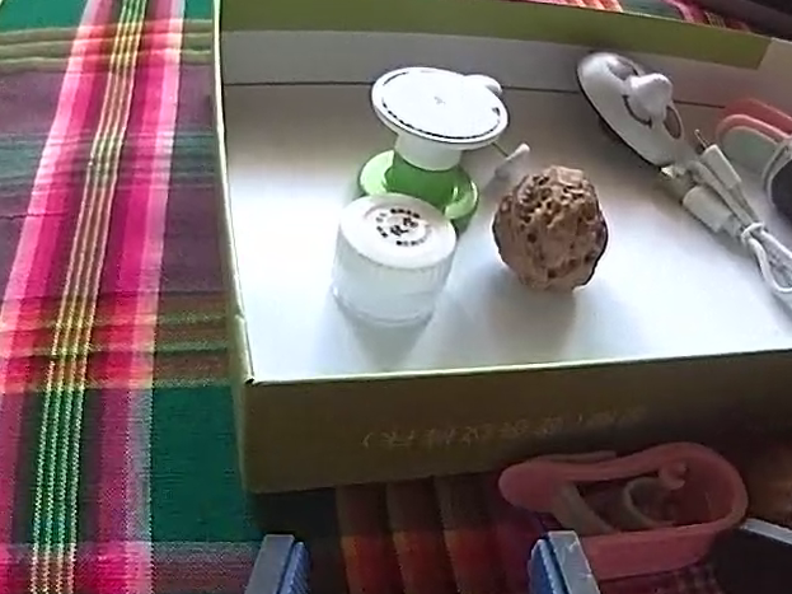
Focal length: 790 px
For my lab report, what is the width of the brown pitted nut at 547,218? Around 2.6 cm across.
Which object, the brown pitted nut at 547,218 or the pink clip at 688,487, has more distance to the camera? The brown pitted nut is deeper.
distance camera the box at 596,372 I'd estimate 13.7 cm.
